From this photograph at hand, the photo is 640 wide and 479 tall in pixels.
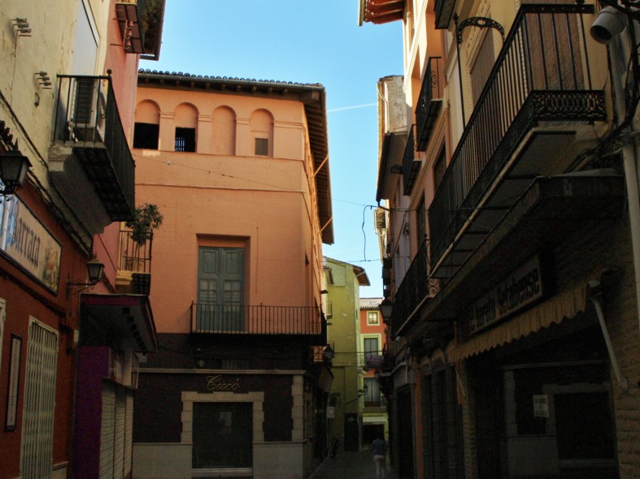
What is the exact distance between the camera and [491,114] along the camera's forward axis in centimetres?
754

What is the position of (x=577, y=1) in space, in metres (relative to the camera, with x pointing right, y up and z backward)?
(1.90, 1.76, -5.37)

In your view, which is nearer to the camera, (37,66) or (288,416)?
(37,66)

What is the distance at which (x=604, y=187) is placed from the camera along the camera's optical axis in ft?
17.4

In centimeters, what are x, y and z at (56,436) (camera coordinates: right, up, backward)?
(-335, -251, -915)

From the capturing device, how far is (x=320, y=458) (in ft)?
101

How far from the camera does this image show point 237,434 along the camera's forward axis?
21407 millimetres

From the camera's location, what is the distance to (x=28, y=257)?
7459 mm

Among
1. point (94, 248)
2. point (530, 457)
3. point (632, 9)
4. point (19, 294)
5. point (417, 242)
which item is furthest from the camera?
point (417, 242)

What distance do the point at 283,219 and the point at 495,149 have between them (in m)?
16.7

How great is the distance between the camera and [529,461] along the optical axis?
949 centimetres

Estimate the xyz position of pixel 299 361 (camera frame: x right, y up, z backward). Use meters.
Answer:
(-0.63, -3.76, -22.17)

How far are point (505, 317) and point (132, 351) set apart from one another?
10.0m

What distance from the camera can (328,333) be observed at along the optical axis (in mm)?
49742

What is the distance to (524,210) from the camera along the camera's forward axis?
18.7 ft

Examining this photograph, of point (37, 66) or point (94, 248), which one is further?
point (94, 248)

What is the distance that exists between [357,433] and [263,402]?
29377 millimetres

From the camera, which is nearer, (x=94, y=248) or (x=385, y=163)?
(x=94, y=248)

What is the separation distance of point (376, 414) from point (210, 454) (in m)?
36.7

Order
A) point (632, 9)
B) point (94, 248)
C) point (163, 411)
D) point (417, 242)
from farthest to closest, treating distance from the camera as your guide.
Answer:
point (163, 411), point (417, 242), point (94, 248), point (632, 9)

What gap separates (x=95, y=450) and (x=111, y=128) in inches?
172

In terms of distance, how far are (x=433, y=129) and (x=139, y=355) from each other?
10362mm

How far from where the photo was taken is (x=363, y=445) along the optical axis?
5530 centimetres
